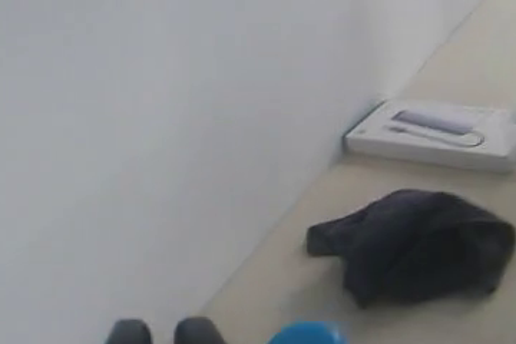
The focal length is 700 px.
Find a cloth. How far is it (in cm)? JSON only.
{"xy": [416, 247], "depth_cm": 55.8}
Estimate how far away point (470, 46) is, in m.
0.898
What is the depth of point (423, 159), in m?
0.735
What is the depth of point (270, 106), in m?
0.662
